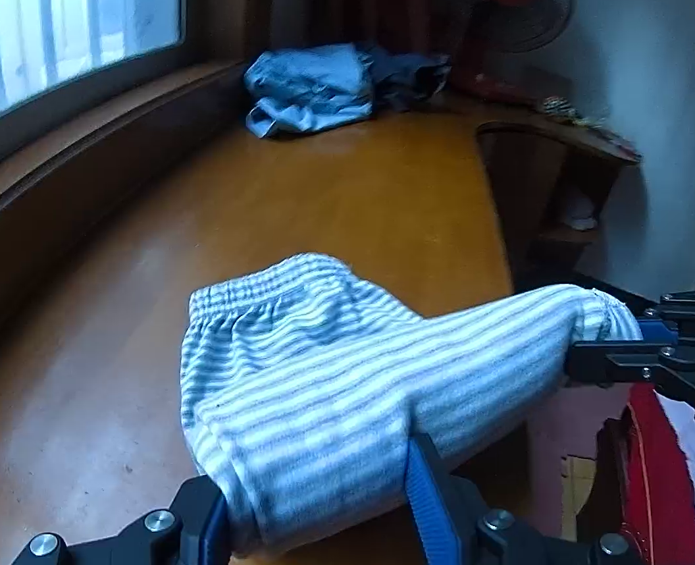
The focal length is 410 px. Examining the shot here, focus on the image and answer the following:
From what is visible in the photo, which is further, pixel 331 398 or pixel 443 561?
pixel 331 398

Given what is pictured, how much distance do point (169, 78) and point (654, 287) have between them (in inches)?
75.56

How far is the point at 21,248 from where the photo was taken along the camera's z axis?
0.28 m

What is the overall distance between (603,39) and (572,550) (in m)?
1.48

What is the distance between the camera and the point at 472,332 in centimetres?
16.9

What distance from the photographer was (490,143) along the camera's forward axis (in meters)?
0.97

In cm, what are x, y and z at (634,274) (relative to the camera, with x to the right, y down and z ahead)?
(124.8, -6.9, 144.9)

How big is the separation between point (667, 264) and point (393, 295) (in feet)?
5.55

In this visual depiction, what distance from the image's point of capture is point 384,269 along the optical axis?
389mm

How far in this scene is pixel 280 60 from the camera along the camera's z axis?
673mm

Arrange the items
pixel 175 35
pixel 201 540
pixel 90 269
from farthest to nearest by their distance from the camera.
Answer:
pixel 175 35
pixel 90 269
pixel 201 540

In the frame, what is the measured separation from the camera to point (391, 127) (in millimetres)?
707

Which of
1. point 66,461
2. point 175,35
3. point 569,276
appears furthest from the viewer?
point 569,276

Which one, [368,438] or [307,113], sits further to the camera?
[307,113]

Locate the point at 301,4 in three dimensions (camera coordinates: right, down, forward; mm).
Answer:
(-100, -669, 801)

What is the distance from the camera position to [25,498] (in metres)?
0.18

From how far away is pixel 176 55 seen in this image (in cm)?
58.2

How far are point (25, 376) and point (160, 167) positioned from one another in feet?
1.11

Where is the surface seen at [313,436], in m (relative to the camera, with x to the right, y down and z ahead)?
(-0.011, 0.048, 0.121)

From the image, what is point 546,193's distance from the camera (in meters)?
1.09

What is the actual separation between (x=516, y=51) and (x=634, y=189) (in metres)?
0.69

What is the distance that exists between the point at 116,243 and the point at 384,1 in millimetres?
942
